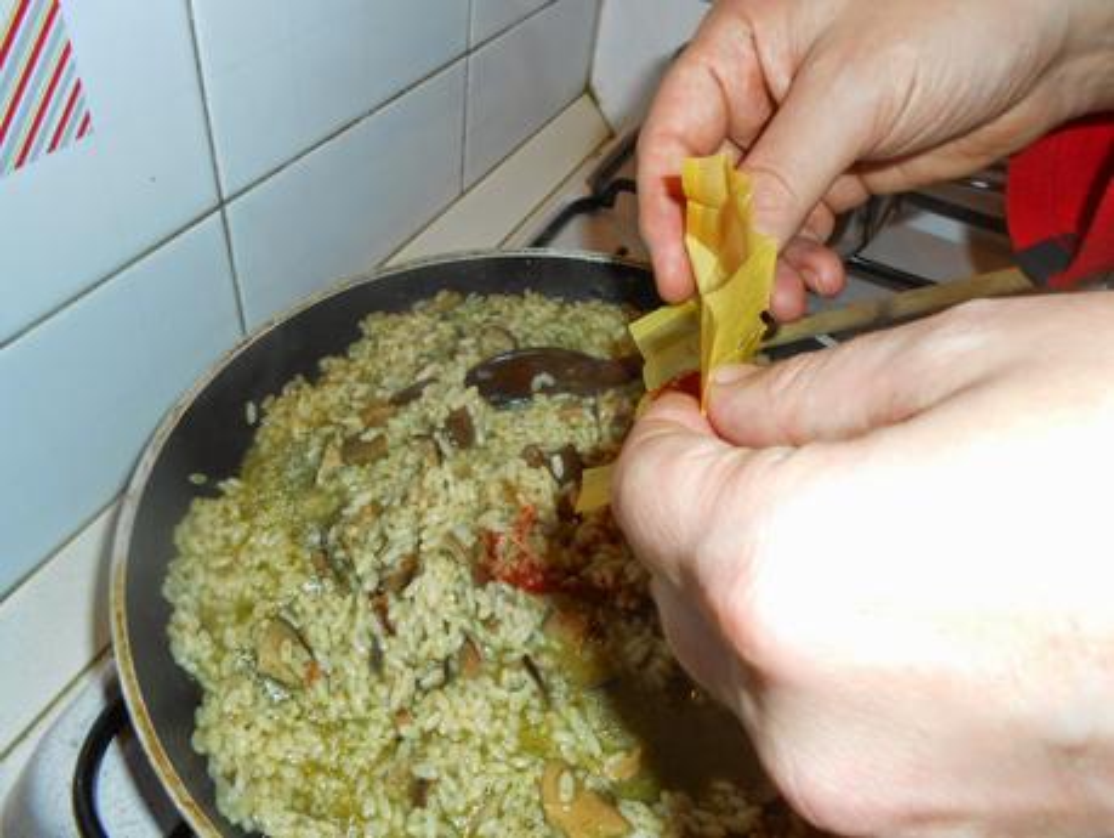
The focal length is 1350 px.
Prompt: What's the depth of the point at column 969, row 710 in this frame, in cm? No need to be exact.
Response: Roughly 34 centimetres from the viewpoint.

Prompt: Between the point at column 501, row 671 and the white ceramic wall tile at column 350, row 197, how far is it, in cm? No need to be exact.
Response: Around 25 centimetres, point to point.

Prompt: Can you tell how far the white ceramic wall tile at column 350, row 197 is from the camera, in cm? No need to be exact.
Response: Looks like 68 centimetres.

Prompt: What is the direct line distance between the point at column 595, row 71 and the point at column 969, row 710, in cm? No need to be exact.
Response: They're about 67 centimetres apart.

